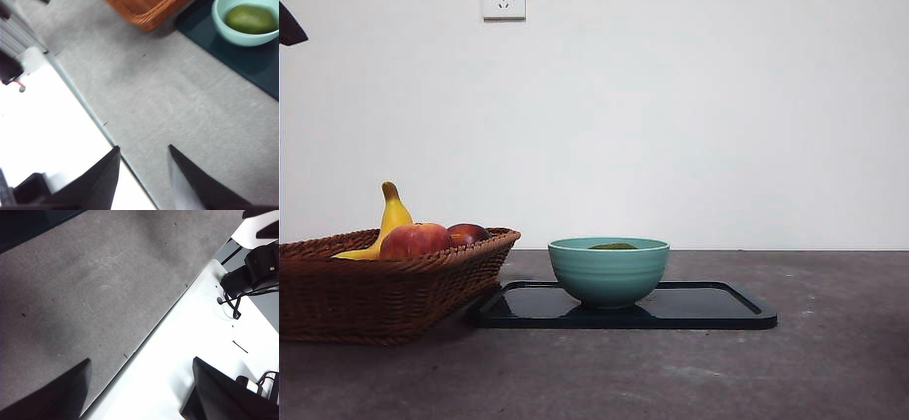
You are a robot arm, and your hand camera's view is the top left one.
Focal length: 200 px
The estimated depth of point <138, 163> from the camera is 32.1 cm.
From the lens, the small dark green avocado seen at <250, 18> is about 30.7 cm away.
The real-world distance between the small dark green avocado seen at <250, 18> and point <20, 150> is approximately 46.9 cm.
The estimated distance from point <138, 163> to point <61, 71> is 27.2 cm.
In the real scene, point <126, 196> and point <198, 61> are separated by 26.3 cm, point to point.
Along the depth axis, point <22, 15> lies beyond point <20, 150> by 16.8 cm.
